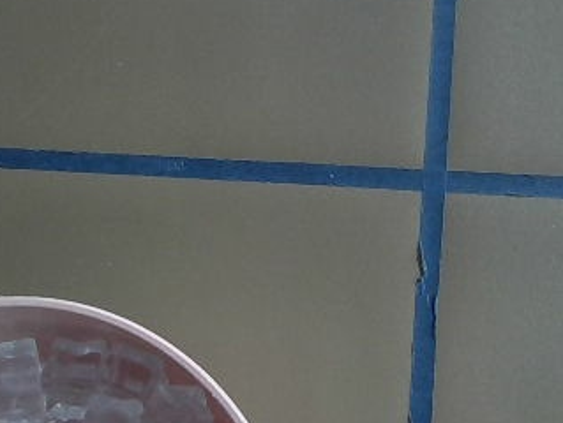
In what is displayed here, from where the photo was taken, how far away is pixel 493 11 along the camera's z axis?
1.262 ft

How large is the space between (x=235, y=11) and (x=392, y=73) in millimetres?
81

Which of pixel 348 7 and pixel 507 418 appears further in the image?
pixel 348 7

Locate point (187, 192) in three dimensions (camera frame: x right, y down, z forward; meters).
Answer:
(-0.045, -0.009, 0.388)

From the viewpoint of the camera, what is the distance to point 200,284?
383mm

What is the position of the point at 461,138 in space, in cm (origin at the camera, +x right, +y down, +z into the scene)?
(8.3, -3.4, 38.0)

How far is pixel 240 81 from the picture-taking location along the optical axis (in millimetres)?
391

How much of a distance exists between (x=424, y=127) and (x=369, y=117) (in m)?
0.026

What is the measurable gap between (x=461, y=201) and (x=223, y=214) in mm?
110

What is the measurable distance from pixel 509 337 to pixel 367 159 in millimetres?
102

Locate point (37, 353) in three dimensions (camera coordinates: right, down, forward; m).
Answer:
(-0.102, 0.060, 0.337)

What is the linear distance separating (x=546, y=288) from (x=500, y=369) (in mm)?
42

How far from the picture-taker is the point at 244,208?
38.5cm

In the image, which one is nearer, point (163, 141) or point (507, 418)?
point (507, 418)

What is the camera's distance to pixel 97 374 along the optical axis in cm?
33.4

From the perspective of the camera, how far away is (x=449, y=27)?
0.386 metres

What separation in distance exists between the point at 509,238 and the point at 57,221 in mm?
212

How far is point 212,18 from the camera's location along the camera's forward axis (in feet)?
1.298

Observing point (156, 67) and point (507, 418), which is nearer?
point (507, 418)

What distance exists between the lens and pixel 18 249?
0.392 meters

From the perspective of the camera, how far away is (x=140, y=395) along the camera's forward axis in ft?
1.081
